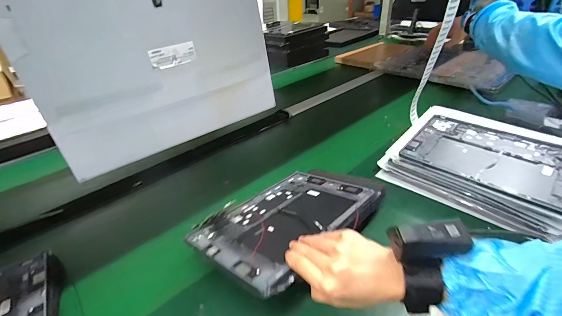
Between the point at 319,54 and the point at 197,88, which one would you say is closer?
the point at 197,88

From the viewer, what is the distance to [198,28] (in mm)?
595

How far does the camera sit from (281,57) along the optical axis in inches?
48.45

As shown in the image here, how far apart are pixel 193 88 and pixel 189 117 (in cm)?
6.5

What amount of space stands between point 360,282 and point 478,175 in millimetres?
333

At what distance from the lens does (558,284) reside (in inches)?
9.54

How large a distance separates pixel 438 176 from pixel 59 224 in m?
0.738

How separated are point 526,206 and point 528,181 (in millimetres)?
47

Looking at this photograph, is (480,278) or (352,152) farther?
(352,152)

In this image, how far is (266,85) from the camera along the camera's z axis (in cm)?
67.0

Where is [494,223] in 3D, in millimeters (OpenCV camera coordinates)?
(346, 106, 468)

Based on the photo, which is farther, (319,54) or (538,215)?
(319,54)

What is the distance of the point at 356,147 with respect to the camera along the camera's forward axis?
689 mm

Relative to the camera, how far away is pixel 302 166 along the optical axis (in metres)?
0.776

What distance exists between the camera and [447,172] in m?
0.496

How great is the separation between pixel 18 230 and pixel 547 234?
0.882m

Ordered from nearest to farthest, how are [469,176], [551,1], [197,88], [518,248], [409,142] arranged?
[518,248] → [469,176] → [409,142] → [197,88] → [551,1]

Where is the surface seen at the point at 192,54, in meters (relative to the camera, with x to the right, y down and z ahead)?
(-0.159, -0.184, 0.517)

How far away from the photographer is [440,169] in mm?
502

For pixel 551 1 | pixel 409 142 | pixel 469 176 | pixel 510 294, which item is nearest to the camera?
pixel 510 294

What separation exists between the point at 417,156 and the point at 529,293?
31.7cm

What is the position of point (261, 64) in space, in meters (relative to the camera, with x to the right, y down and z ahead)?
(-0.043, -0.210, 0.649)

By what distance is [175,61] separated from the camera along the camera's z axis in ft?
1.649
